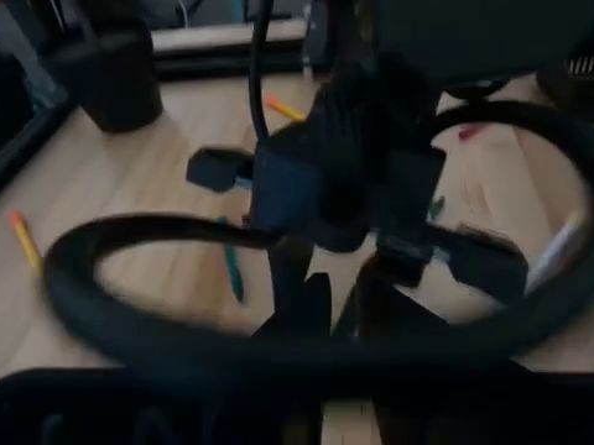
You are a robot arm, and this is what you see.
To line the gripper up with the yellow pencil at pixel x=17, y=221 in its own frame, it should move 28.8 cm to the left and 6.8 cm down.
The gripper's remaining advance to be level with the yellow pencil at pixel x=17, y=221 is 25.4 cm.
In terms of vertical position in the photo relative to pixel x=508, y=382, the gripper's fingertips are further up.
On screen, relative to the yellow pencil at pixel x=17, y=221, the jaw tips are lower.
